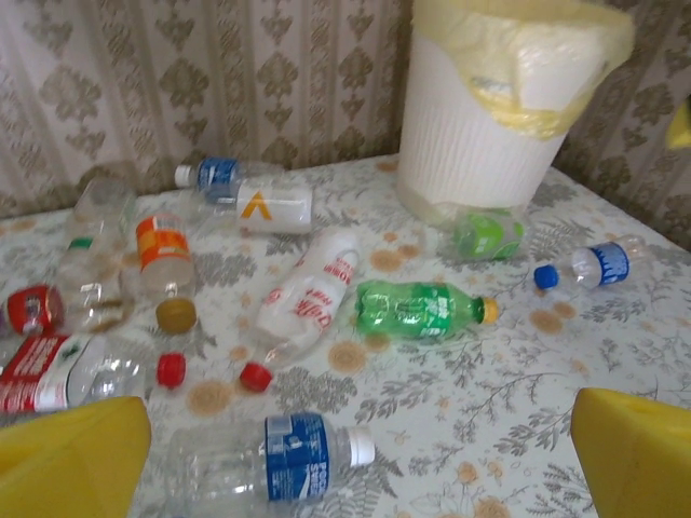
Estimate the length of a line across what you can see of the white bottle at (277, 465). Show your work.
Actual size ~ 17.5 cm
Opposite edges: (166, 478), (374, 455)
Size in pixels = sqrt((374 - 166)**2 + (478 - 455)**2) = 209 px
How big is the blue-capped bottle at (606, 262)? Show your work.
Actual size ~ 15.9 cm
Opposite edges: (533, 277), (651, 253)
Size in pixels = sqrt((651 - 533)**2 + (277 - 253)**2) = 120 px
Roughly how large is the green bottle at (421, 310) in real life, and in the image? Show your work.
Actual size ~ 16.0 cm
Opposite edges: (356, 308), (496, 313)
Size in pixels = sqrt((496 - 356)**2 + (313 - 308)**2) = 140 px
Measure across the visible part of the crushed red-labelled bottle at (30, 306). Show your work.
Actual size ~ 4.8 cm
Opposite edges: (30, 286), (32, 334)
Size in pixels = sqrt((32 - 30)**2 + (334 - 286)**2) = 48 px
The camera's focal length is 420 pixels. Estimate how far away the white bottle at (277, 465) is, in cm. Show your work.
Depth = focal length * actual size / size in pixels = 420 * 17.5 / 209 = 35.2 cm
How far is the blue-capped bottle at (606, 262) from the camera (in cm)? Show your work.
Depth = focal length * actual size / size in pixels = 420 * 15.9 / 120 = 55.6 cm
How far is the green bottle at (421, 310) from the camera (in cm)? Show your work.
Depth = focal length * actual size / size in pixels = 420 * 16.0 / 140 = 48.0 cm
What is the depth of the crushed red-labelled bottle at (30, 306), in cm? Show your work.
Depth = focal length * actual size / size in pixels = 420 * 4.8 / 48 = 42.0 cm
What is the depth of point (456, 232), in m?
0.600
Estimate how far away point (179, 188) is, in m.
0.685
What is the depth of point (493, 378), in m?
0.457
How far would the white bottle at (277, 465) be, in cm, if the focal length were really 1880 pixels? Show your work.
Depth = focal length * actual size / size in pixels = 1880 * 17.5 / 209 = 157.4 cm
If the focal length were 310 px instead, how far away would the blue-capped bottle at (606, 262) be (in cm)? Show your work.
Depth = focal length * actual size / size in pixels = 310 * 15.9 / 120 = 41.1 cm
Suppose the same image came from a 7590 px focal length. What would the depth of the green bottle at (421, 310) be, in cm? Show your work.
Depth = focal length * actual size / size in pixels = 7590 * 16.0 / 140 = 867.4 cm
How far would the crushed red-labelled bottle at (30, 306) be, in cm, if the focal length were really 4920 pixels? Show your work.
Depth = focal length * actual size / size in pixels = 4920 * 4.8 / 48 = 492.0 cm
